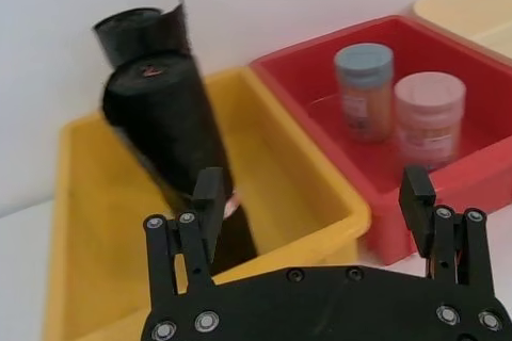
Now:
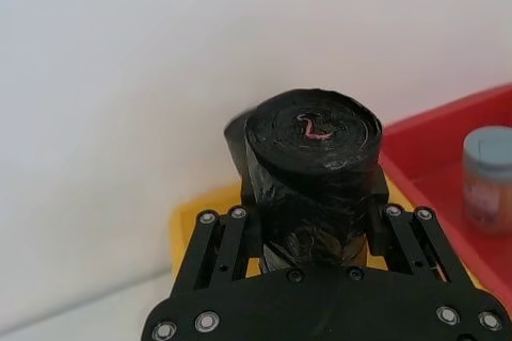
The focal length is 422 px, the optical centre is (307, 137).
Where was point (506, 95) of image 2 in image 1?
[385, 24]
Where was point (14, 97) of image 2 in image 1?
out of view
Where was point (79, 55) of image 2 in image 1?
out of view
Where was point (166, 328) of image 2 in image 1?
on the gripper
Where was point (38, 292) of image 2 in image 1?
out of view
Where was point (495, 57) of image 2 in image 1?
out of view
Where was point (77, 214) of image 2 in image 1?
out of view
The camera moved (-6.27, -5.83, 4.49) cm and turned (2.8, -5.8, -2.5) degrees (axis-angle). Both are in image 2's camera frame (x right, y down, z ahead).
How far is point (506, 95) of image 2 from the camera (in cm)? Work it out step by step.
Match in image 1: (385, 24)
Lens distortion: small
Without the rotation = (385, 24) rotated by (-2.8, 5.8, 2.5) degrees = (433, 48)
Shift in x = 433 - 506 = -73 px
Pixels from centre = 433 - 307 = 126 px
Depth = (focal length * move right - pixels from centre * move ahead) / shift = (422 * (-6.27) - 126 * 4.49) / (-73) = (-2645.94 - 565.74) / (-73) = -3211.68 / (-73) = 44.0 cm
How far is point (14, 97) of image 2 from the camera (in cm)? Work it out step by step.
Match in image 1: out of view, so can't triangulate
Depth ~ 28.3 cm
